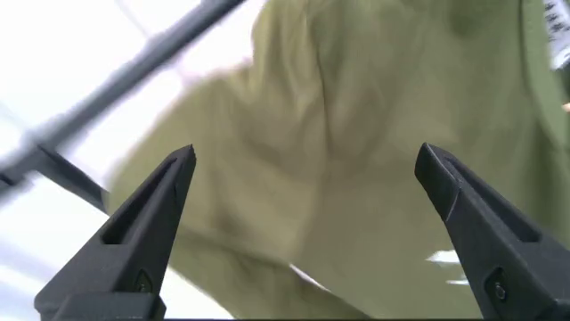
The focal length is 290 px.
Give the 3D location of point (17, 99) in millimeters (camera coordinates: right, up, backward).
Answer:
(-740, 177, -806)

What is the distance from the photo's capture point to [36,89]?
815mm

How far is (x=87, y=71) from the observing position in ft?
2.77

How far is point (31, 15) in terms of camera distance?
75.1 cm

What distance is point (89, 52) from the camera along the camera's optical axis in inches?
32.60

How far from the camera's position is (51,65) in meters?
0.81

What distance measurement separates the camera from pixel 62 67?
0.82 metres

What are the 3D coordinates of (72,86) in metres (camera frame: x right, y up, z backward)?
(-0.613, 0.225, -0.844)

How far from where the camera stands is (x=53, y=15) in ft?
2.52

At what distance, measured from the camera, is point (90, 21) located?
80.1cm

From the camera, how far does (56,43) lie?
2.596ft

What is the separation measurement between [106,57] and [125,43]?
2.75 inches

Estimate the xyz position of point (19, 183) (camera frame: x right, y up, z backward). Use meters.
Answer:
(-0.260, -0.021, -0.286)
